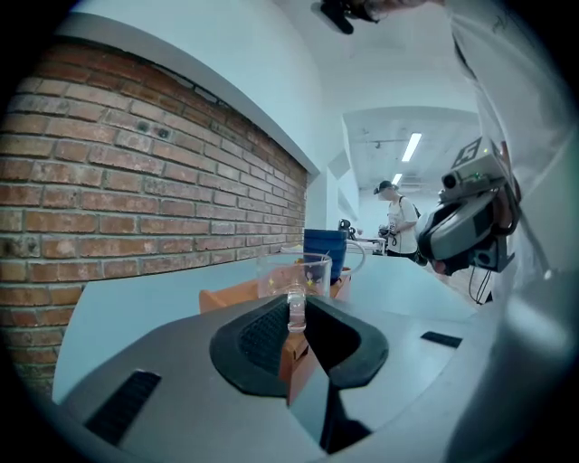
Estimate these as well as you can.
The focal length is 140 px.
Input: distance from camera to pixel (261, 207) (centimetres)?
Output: 70.7
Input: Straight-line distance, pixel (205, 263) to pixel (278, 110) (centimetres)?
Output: 77.3
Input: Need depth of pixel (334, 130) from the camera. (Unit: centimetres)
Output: 104.8
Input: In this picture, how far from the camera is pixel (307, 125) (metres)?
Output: 0.840
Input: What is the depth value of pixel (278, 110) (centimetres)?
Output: 55.3
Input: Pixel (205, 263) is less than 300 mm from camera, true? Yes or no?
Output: no
